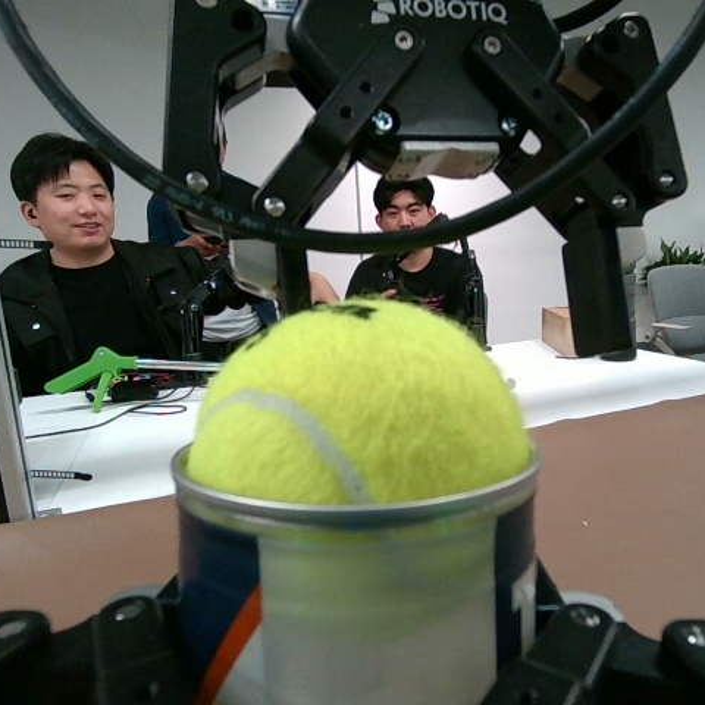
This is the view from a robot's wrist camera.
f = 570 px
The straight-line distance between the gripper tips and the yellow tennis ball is 3.7 inches.
